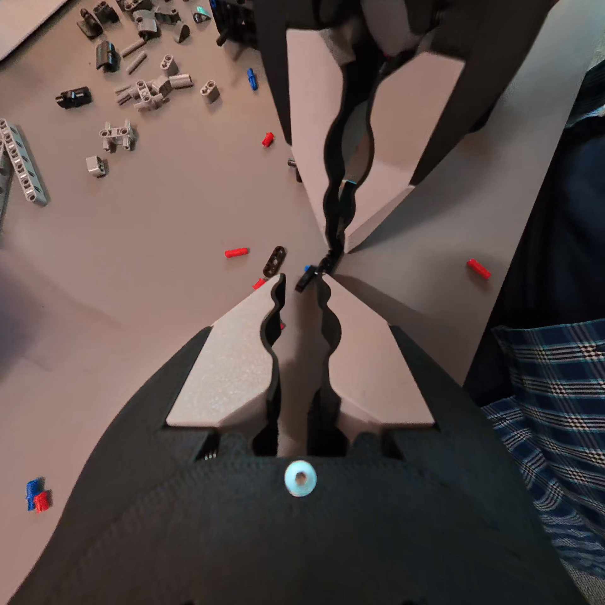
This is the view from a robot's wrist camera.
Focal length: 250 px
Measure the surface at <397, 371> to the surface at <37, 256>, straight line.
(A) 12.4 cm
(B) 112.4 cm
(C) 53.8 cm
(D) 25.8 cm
(D)

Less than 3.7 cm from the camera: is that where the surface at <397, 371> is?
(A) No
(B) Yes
(A)

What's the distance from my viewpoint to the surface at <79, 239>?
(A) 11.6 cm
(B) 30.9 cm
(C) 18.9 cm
(C)

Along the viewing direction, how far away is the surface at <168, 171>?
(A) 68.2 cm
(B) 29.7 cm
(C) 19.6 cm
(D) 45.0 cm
(C)

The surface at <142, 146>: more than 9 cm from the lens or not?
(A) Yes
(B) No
(A)

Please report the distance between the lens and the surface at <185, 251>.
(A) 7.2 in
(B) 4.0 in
(A)

